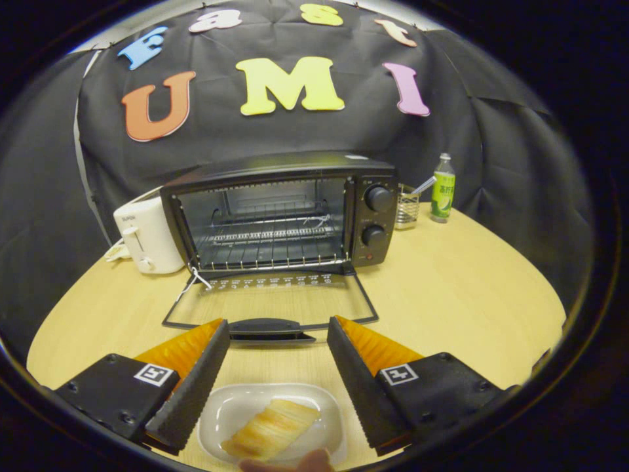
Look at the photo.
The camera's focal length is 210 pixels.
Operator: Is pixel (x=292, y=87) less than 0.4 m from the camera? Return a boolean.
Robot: false
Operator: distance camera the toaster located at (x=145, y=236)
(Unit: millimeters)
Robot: About 277 mm from the camera.
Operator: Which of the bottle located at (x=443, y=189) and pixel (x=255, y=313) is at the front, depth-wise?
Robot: Pixel (x=255, y=313) is nearer the lens.
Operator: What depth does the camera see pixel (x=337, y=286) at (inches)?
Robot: About 13.0 in from the camera.
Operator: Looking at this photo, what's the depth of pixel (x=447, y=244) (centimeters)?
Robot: Somewhere near 40.9 cm.
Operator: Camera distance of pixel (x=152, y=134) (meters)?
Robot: About 0.480 m from the camera.
